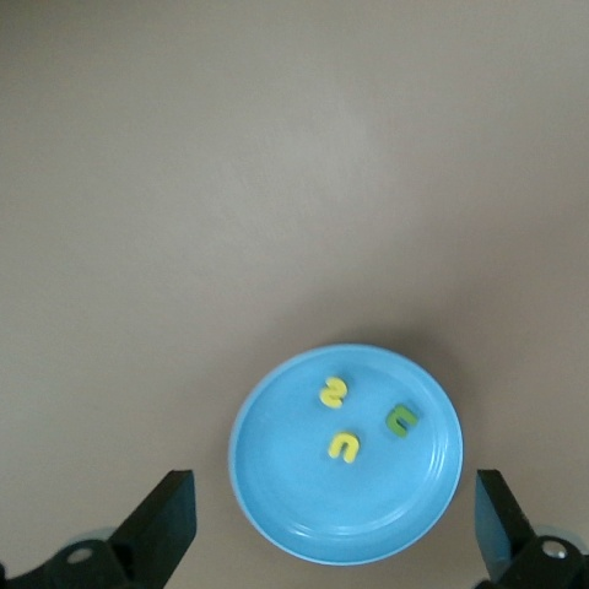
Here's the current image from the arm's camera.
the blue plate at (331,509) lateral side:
left
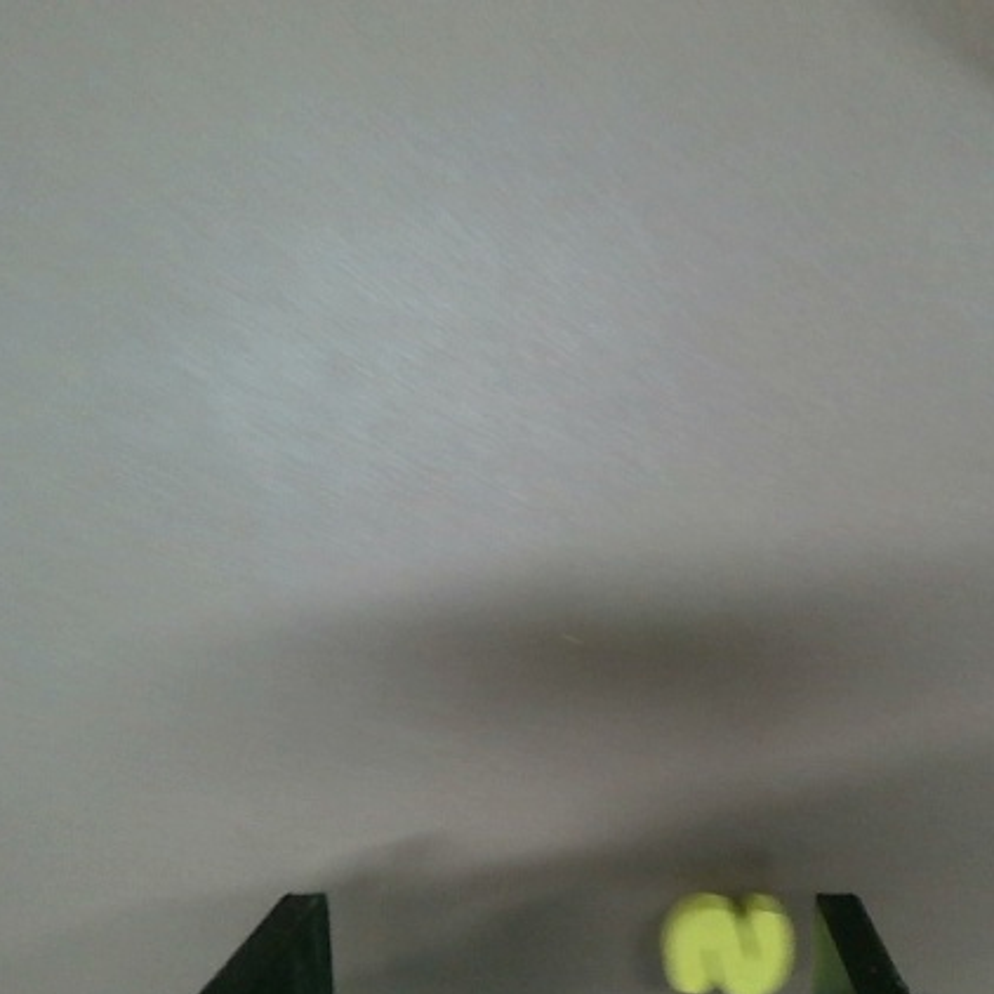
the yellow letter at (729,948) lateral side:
right
